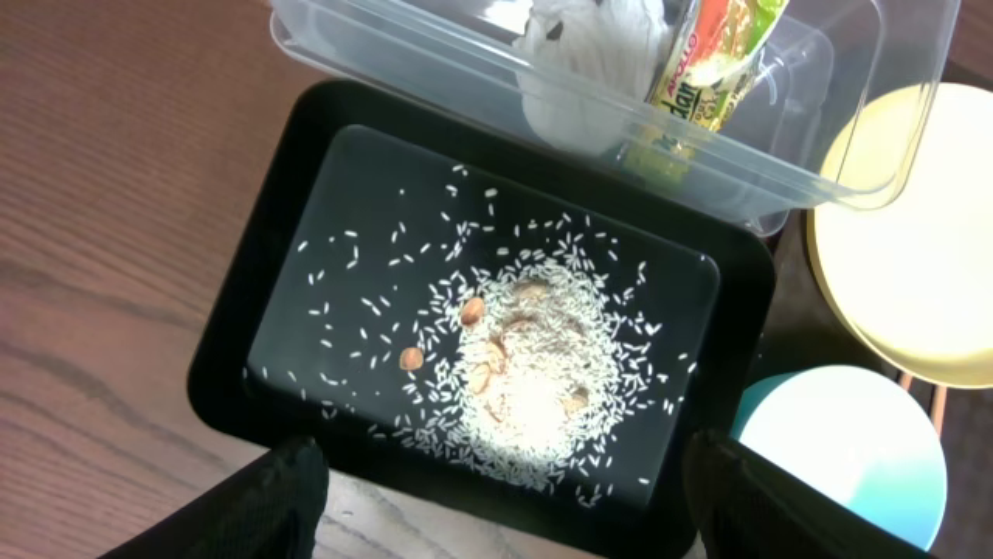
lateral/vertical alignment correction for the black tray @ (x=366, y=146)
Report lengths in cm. Left 7.7cm; up 1.3cm.
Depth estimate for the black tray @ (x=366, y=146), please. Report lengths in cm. Around 29.3cm.
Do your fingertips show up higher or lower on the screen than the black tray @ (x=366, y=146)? Lower.
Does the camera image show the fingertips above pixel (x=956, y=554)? Yes.
